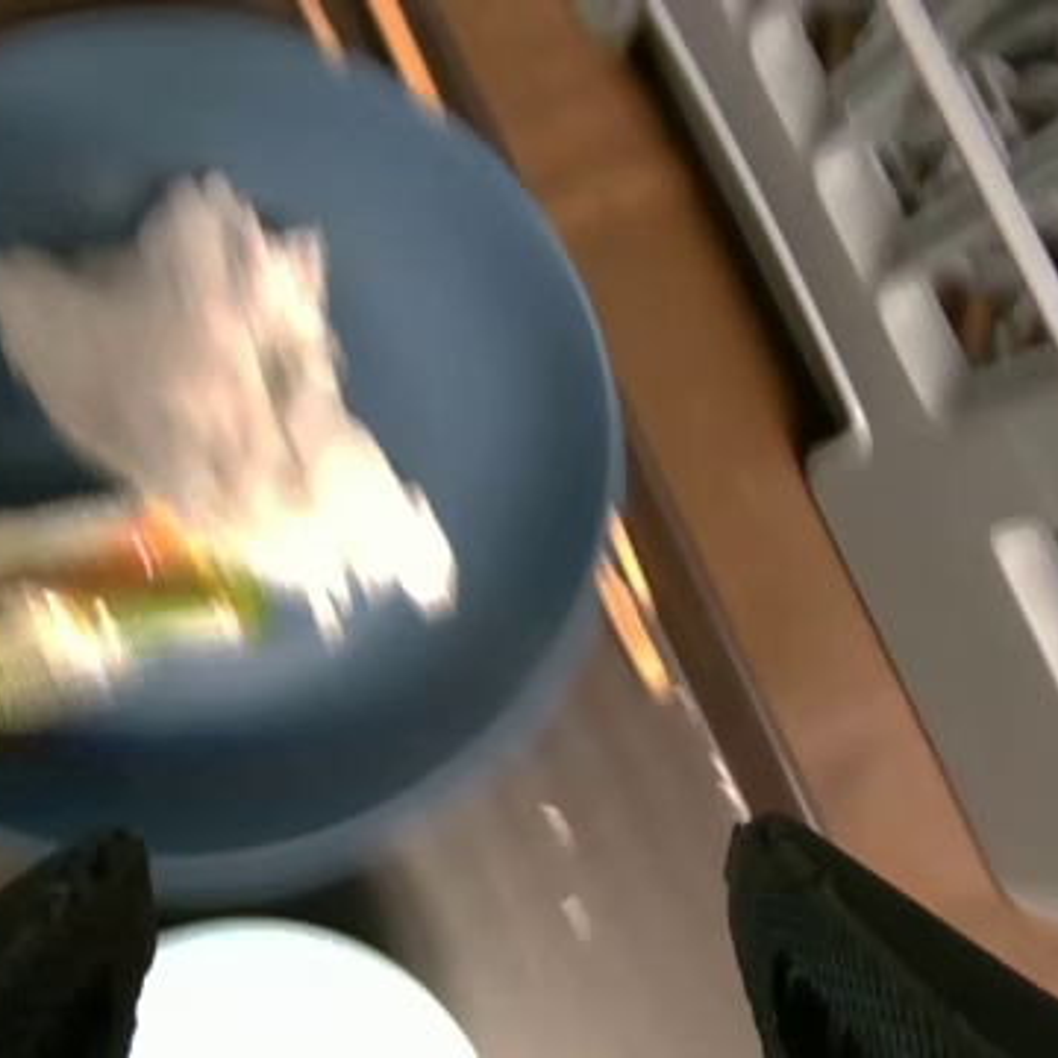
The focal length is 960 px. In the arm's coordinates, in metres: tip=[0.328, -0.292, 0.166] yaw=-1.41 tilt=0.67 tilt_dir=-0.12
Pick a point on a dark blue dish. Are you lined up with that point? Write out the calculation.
Dark blue dish: pixel (265, 753)
Where the gripper would land if it went straight down: (296, 770)
Offset right in the image ≈ -0.007 m
Offset up in the image ≈ 0.004 m
Image right, in the arm's axes = (cos(yaw), sin(yaw)) = (cos(-1.41), sin(-1.41)) = (0.160, -0.987)
Image up, in the arm's axes = (-sin(yaw), cos(yaw)) = (0.987, 0.160)
Move = offset right × image right + offset up × image up = -0.007 × (0.160, -0.987) + 0.004 × (0.987, 0.160) = (0.003, 0.008) m
New position = tip + move = (0.328, -0.292) + (0.003, 0.008) = (0.331, -0.284) m
Length of the move = √(0.003² + 0.008²) = 0.009 m
Lined up (within 0.02 m)? 0.009 < 0.02, so yes
